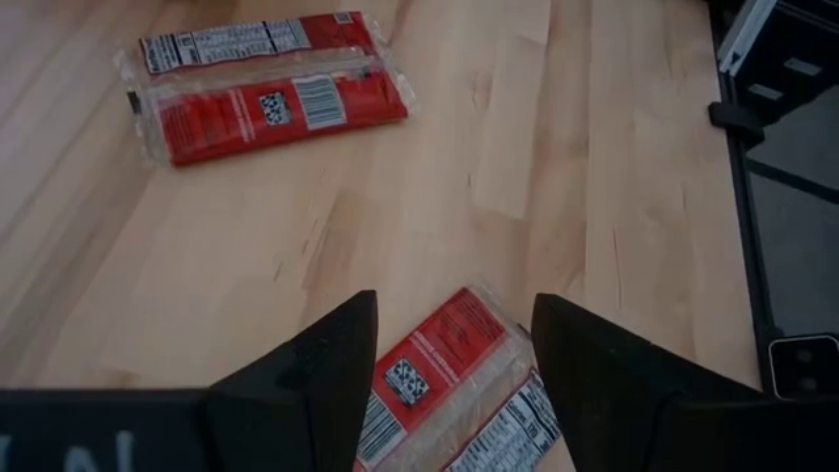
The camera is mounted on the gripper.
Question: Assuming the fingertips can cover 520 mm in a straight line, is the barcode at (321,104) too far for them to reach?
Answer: nope

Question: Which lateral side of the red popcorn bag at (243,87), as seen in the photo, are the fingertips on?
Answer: right

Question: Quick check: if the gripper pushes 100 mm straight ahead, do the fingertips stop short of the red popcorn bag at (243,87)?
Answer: yep

